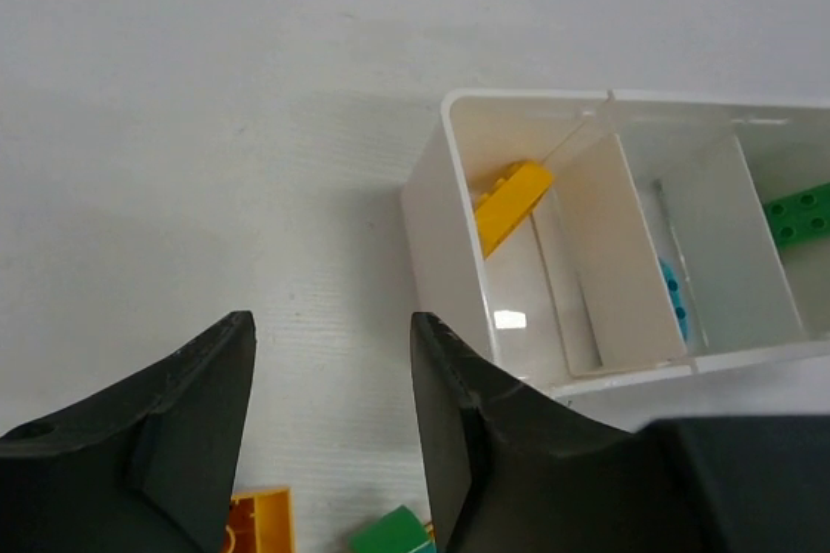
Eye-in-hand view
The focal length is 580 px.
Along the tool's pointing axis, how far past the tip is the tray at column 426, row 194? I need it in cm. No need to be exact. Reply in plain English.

The gripper's remaining advance to be level with the tray at column 426, row 194 is 13 centimetres.

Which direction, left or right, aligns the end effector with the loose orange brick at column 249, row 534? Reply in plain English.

To center on the loose orange brick at column 249, row 534, the arm must translate left.

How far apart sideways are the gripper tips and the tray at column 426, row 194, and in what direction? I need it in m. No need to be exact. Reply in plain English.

Measured left/right from the fingertips, the tray at column 426, row 194 sits 0.04 metres right.

